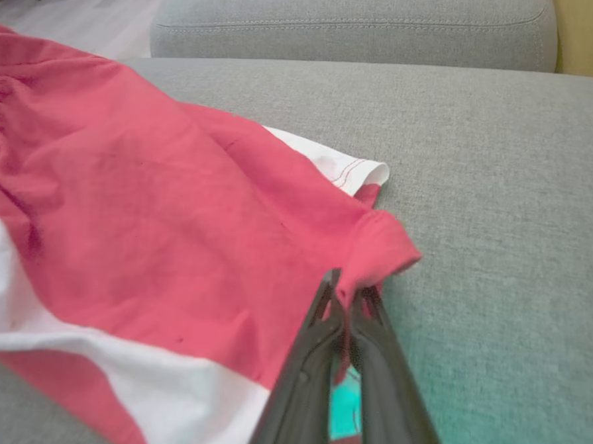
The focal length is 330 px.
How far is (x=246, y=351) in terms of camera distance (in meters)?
0.114

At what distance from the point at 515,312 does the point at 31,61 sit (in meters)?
0.308

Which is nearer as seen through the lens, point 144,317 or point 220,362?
point 220,362

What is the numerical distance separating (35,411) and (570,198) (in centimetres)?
26.5

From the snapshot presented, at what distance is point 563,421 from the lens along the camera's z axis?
0.095m

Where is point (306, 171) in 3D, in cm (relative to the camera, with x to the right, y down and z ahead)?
(0.5, -2.3, 15.2)

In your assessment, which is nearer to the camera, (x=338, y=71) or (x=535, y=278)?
(x=535, y=278)

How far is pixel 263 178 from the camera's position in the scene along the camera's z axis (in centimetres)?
15.6

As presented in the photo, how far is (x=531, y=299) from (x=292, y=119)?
0.580 ft

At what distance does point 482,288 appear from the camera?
0.129m

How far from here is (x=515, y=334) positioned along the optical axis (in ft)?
0.378

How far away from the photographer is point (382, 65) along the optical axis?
0.932 ft

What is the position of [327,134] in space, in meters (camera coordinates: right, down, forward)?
(0.020, -0.055, 0.211)

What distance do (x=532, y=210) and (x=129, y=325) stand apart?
0.189 m

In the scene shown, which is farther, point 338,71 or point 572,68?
point 572,68

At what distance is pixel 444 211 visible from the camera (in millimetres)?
156

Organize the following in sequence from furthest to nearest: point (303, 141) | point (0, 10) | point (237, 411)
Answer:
point (0, 10) > point (303, 141) > point (237, 411)

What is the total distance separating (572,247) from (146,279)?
189 mm

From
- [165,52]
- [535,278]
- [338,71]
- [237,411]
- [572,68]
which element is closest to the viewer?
[237,411]

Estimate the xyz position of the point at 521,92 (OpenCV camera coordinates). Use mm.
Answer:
(154, -90, 212)

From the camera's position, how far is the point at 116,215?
0.514 feet

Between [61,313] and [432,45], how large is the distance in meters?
0.423

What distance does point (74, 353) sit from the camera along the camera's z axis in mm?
136
